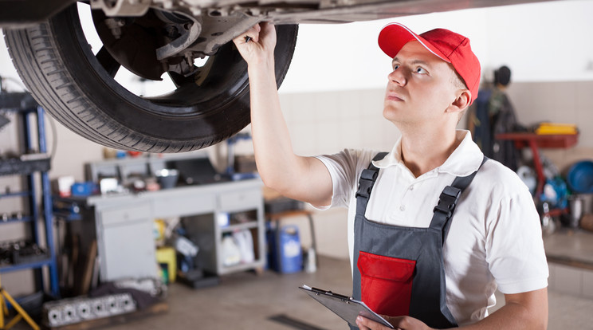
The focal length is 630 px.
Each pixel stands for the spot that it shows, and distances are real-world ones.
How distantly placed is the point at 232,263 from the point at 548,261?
2671 millimetres

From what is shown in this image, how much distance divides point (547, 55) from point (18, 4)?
695cm

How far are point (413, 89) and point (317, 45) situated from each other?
4.74 meters

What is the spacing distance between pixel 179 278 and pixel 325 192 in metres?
3.97

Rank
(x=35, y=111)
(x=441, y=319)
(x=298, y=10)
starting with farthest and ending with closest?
1. (x=35, y=111)
2. (x=441, y=319)
3. (x=298, y=10)

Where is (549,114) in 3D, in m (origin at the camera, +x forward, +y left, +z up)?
(7.10, -2.86, 0.57)

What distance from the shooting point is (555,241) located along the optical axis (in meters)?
5.99

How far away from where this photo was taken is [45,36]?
1.26 metres

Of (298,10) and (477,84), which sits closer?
(298,10)

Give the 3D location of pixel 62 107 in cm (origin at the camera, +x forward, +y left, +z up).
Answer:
(133, 49, 12)

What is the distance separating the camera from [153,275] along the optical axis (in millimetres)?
4941

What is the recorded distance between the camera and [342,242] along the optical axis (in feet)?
21.9

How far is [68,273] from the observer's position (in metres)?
5.05

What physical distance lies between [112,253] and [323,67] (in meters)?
2.85

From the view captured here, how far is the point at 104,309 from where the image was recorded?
4.31 metres

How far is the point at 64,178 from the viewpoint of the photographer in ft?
16.1

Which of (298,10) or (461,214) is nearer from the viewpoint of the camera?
(298,10)

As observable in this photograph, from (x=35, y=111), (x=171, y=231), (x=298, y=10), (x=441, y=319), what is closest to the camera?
(x=298, y=10)

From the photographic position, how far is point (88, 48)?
1339mm

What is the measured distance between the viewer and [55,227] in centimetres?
517

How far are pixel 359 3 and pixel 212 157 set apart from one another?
15.6ft

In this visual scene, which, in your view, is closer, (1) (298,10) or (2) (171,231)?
(1) (298,10)

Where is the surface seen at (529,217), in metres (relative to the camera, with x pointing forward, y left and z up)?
(1.46, -0.54, -0.12)
